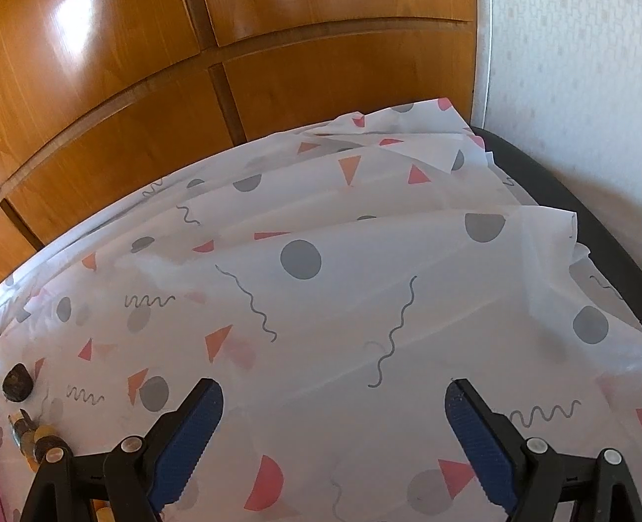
Can you tell how far pixel column 407, row 234 is from the camera?
A. 360 millimetres
B. 202 millimetres
B.
Determine whether pixel column 322, row 32 is positioned at a distance of less than 200 millimetres from the camera.
A. Yes
B. No
B.
Tell me the distance from the viewpoint to pixel column 374, row 260.
A. 210 millimetres
B. 604 millimetres
C. 357 millimetres
D. 124 millimetres
A.
